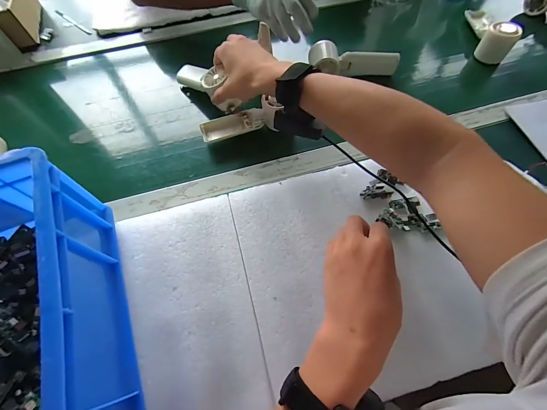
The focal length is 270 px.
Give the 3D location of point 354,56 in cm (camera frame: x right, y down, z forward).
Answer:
(15.4, -28.1, 50.9)

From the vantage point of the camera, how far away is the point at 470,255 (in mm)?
200

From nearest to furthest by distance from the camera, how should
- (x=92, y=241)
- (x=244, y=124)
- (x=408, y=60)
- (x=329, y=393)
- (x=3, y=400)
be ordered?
(x=329, y=393)
(x=3, y=400)
(x=92, y=241)
(x=244, y=124)
(x=408, y=60)

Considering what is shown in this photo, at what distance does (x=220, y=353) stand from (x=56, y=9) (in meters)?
0.944

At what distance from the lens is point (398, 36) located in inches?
35.78

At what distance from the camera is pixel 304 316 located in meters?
0.304

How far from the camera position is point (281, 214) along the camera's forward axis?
1.193 ft

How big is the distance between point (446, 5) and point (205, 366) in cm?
105.0

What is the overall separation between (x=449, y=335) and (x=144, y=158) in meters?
0.495

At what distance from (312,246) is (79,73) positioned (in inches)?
28.66

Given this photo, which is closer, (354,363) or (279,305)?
(354,363)

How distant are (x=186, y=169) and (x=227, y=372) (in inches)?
11.81

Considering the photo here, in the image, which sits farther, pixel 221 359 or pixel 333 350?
pixel 221 359

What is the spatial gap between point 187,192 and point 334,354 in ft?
1.015

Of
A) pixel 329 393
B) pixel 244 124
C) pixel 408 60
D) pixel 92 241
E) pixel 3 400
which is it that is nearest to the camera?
pixel 329 393

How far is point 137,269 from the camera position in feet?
1.099

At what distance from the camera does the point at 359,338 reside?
8.63 inches

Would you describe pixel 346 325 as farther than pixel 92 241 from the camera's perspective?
No

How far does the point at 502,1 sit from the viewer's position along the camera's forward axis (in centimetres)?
92.8

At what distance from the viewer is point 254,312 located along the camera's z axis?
12.11 inches

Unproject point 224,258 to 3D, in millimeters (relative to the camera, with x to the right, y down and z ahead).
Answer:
(-61, 67, 337)

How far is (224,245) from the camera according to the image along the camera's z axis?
345 millimetres

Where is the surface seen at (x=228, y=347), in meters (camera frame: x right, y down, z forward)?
(-0.049, 0.155, 0.293)
